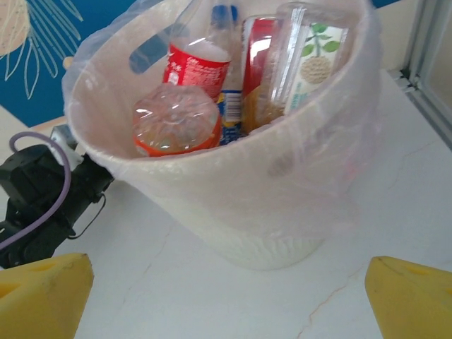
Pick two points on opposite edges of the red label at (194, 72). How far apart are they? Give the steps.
Real span ~ 5.7 cm
Endpoints: (167, 64), (223, 82)
Apparent span = sqrt((223 - 167)**2 + (82 - 64)**2) = 59 px
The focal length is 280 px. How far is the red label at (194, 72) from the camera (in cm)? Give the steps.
Depth = focal length * real span / apparent span = 280 * 5.7 / 59 = 27.1 cm
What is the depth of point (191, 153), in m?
0.169
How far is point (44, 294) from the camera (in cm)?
7.3
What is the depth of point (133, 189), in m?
0.577
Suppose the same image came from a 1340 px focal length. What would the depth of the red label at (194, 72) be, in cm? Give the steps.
Depth = focal length * real span / apparent span = 1340 * 5.7 / 59 = 129.5 cm
